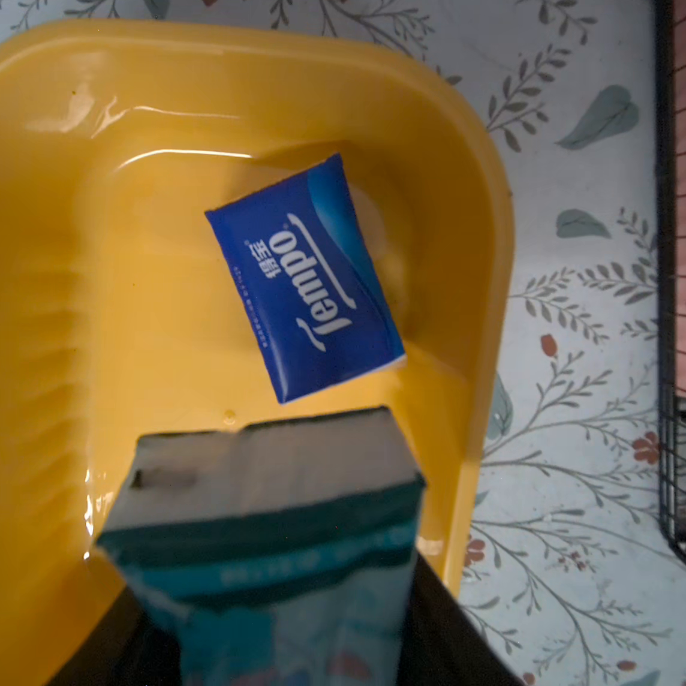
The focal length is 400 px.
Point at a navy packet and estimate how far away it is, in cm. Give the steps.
Location: (289, 237)
Endpoints: (244, 306), (370, 257)
Apparent size = √((370 − 244)² + (306 − 257)²) = 135 px
True size ≈ 4.9 cm
Distance = focal length × true size / apparent size = 400 × 4.9 / 135 = 14.5 cm
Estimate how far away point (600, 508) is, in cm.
18.5
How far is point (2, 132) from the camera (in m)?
0.121
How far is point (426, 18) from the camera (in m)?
0.161
